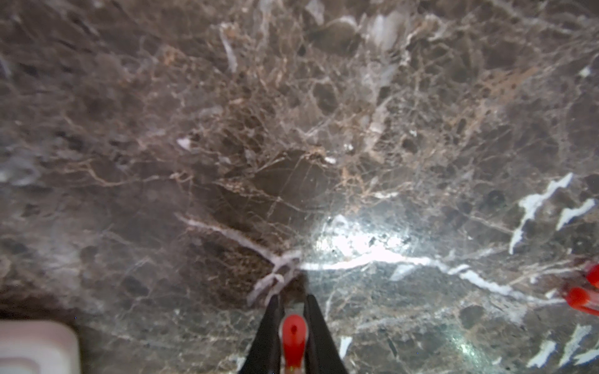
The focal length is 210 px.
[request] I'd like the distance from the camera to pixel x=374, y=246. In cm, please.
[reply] 9.7 cm
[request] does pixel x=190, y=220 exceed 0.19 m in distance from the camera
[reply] no
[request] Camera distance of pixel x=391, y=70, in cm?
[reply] 7.5 cm
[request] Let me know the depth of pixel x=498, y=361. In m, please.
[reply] 0.136 m
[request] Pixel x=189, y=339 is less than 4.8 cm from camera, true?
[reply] no
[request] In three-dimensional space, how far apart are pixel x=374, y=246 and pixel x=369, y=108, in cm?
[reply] 5.7 cm
